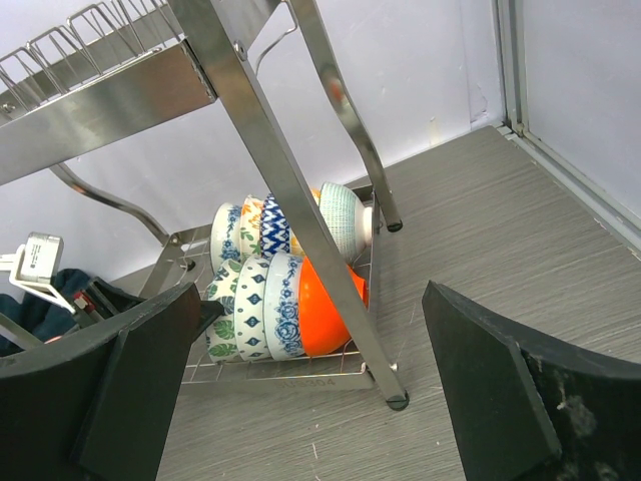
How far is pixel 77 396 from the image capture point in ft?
0.251

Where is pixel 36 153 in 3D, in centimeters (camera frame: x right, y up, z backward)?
(-16.3, 5.3, -22.8)

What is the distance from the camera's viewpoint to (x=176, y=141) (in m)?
0.650

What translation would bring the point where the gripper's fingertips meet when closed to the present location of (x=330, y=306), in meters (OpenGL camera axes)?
(0.016, -0.039, -0.217)

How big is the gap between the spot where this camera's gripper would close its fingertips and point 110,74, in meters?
0.144

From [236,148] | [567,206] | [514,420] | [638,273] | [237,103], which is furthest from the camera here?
[236,148]

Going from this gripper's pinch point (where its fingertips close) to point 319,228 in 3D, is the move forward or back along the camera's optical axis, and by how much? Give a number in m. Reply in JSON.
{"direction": "forward", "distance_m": 0.096}

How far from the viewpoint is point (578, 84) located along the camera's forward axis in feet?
1.633

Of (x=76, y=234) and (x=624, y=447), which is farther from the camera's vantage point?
(x=76, y=234)

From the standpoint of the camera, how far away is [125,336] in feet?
0.311

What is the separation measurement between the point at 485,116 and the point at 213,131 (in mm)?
466

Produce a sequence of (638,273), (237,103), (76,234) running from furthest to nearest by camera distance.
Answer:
(76,234)
(638,273)
(237,103)

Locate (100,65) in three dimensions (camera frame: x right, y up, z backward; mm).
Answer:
(-235, 197, -427)

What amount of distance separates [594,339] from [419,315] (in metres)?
0.169

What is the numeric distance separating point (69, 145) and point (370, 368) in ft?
0.930

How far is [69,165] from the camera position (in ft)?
2.146

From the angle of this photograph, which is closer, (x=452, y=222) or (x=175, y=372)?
(x=175, y=372)

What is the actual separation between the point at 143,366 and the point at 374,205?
430 millimetres

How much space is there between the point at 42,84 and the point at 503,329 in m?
0.549

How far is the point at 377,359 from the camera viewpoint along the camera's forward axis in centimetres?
34.3

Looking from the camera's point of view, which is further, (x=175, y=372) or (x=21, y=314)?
(x=21, y=314)

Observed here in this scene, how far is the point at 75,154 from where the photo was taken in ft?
0.736

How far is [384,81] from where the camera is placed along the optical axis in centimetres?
62.6

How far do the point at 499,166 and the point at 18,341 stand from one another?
702 mm

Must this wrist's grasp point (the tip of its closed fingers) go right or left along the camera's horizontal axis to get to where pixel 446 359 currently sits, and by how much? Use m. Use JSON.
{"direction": "right", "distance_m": 0.045}

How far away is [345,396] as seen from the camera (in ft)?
1.392

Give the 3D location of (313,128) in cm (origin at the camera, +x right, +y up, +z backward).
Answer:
(-0.2, 19.6, -66.3)
